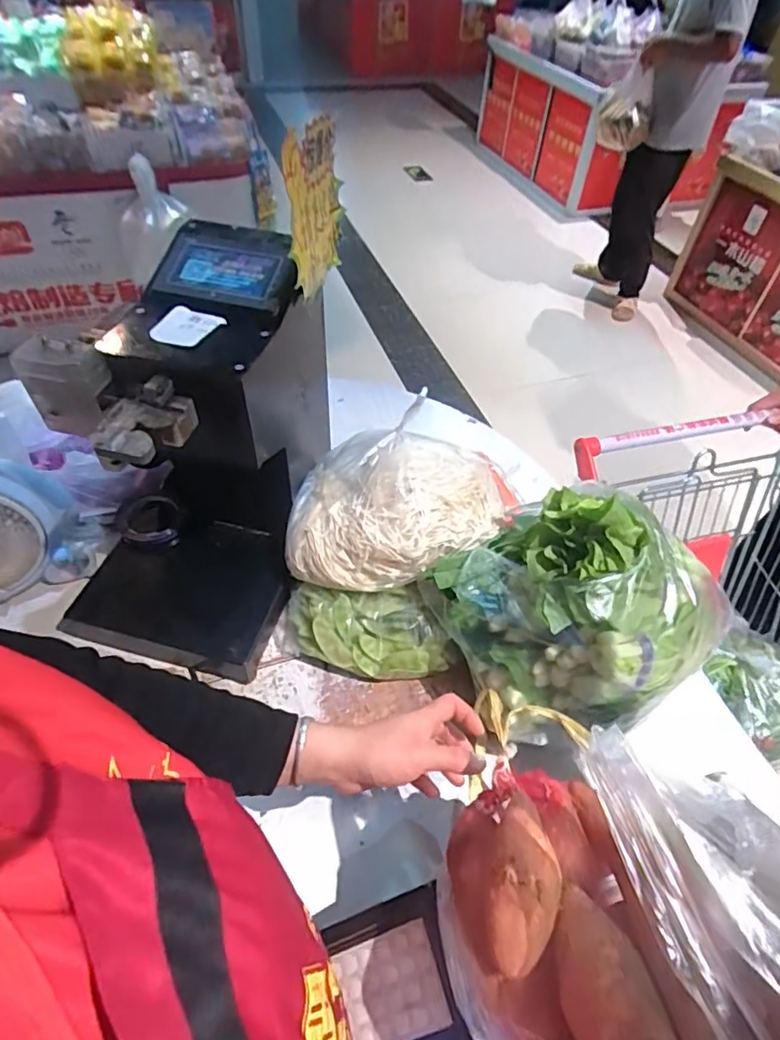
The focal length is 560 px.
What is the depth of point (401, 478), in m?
0.67
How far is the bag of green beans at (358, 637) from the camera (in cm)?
73.3
